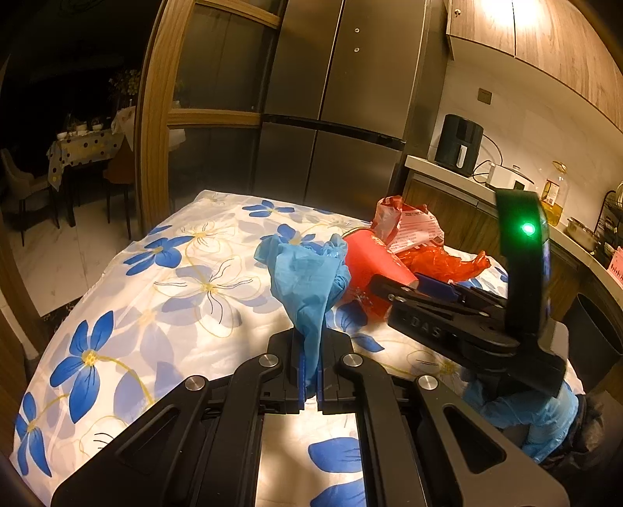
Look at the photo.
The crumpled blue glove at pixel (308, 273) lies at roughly 10.9 centimeters from the camera.
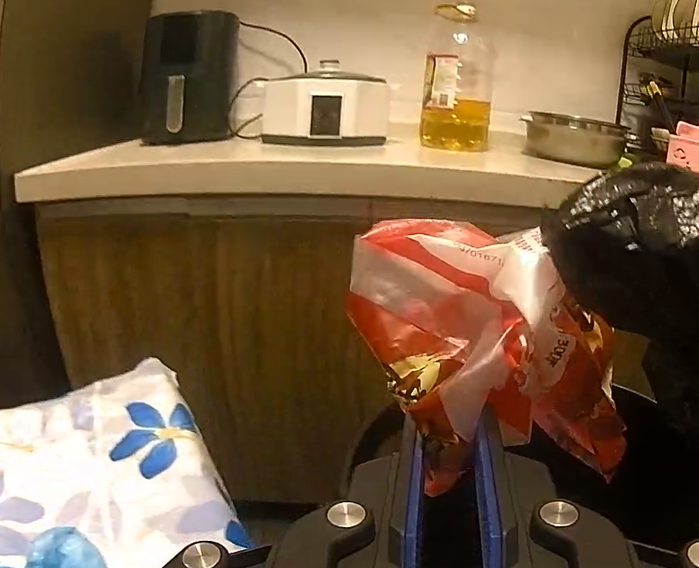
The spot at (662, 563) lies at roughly 5.7 centimeters from the camera.
